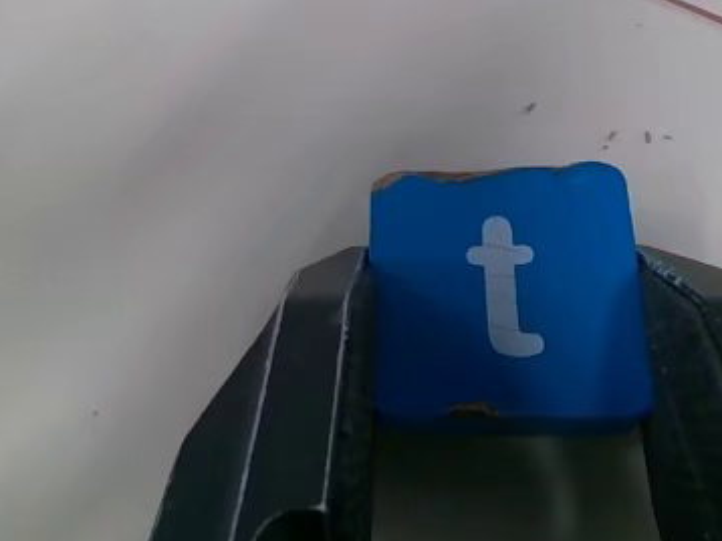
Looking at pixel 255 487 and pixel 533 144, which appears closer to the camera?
pixel 255 487

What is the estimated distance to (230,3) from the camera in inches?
5.18

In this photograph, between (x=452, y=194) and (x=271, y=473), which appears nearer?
(x=271, y=473)

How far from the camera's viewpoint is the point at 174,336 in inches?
4.09

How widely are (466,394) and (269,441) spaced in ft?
0.10

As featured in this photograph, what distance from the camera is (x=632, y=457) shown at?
9.6 centimetres

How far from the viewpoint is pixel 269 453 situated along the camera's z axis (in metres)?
0.07

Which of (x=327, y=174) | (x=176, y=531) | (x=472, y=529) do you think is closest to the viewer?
(x=176, y=531)

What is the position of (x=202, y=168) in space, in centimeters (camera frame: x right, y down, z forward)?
(-2.3, -1.5, 11.7)

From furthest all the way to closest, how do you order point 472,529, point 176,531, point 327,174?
point 327,174
point 472,529
point 176,531

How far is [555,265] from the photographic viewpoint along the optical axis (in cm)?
9.5

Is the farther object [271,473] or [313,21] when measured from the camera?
[313,21]

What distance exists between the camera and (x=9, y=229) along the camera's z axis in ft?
0.37

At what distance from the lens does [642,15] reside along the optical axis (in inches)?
4.98

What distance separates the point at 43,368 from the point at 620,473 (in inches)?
2.89

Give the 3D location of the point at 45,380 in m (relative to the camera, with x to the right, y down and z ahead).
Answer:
(-0.041, 0.014, 0.103)

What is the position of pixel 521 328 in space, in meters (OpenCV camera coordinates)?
(0.018, 0.006, 0.092)

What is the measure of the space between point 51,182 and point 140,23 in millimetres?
32

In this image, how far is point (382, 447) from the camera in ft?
0.32

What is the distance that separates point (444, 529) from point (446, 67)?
7.0 cm

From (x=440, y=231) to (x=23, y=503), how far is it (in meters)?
0.06

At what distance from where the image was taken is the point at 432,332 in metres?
0.09

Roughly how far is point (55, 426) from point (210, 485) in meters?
0.04
